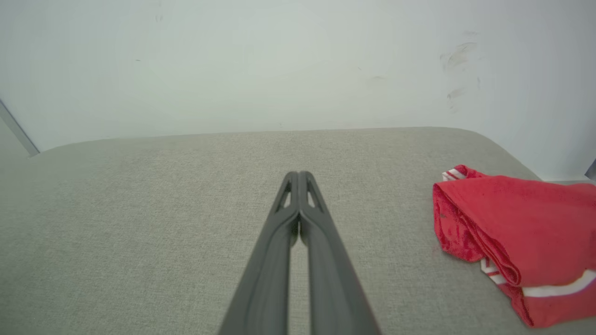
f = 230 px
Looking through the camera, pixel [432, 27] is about 51 cm away.
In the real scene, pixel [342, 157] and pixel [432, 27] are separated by 40 cm, point to point.
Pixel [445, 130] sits 47 cm from the camera.
